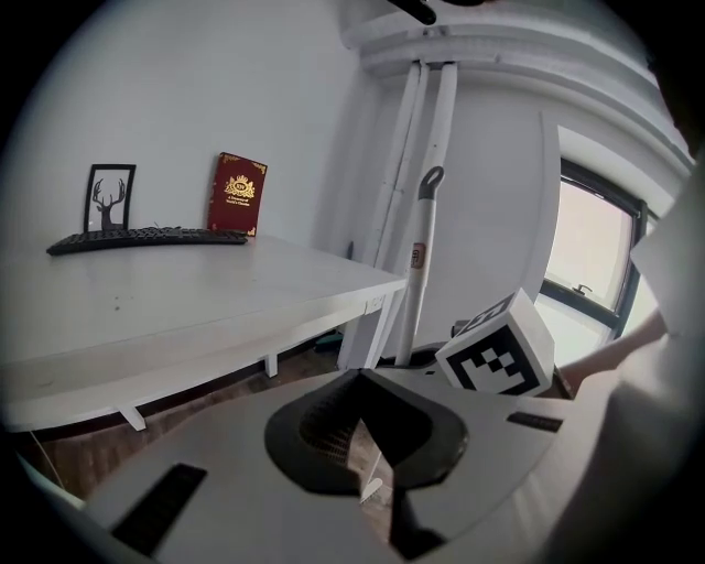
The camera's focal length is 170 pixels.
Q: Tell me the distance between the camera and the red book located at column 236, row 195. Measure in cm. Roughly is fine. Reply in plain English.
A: The red book located at column 236, row 195 sits about 46 centimeters away.
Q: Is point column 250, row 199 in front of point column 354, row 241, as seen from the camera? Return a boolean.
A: true
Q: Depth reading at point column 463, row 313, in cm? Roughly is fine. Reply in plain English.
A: Approximately 77 centimeters.
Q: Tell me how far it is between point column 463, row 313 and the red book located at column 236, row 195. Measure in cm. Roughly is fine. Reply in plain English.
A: approx 112 centimeters
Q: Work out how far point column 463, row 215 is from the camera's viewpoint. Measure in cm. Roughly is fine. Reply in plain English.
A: It's about 72 centimeters away.
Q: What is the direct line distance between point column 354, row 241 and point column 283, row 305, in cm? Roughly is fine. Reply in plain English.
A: Roughly 103 centimeters.
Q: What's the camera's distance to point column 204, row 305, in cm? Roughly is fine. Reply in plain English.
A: I'd say 10 centimeters.
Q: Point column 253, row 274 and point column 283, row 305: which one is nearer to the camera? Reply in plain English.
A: Point column 283, row 305 is closer to the camera.
